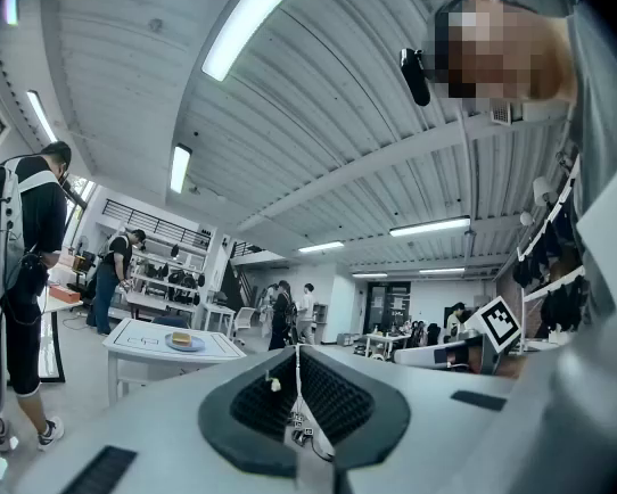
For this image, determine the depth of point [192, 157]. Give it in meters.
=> about 2.11 m
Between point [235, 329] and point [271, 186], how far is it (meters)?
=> about 2.92 m
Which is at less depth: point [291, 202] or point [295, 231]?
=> point [291, 202]
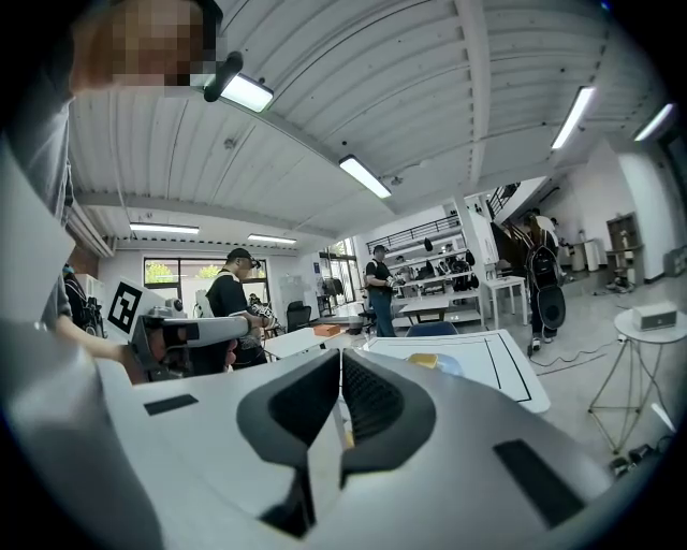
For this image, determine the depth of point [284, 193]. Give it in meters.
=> about 2.53 m
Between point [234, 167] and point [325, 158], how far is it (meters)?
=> about 1.20 m
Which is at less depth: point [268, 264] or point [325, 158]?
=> point [325, 158]
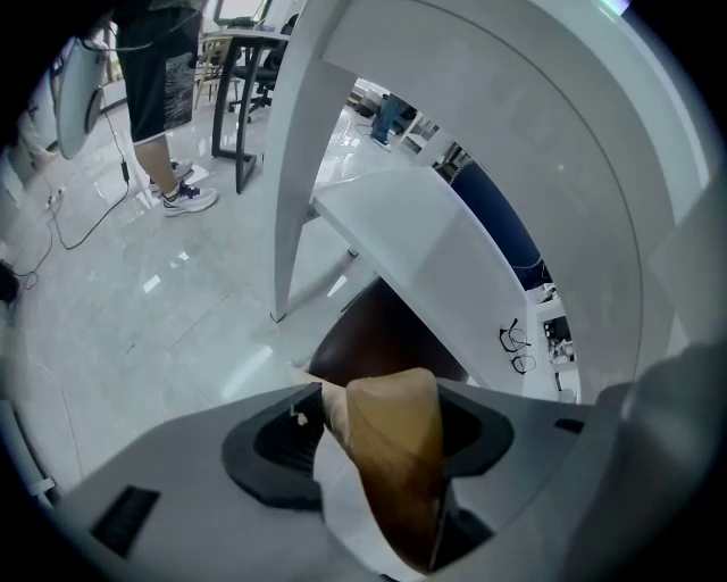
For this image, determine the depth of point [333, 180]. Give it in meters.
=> about 1.04 m
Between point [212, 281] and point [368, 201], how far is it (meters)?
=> about 0.70 m
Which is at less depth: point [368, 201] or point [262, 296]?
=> point [368, 201]
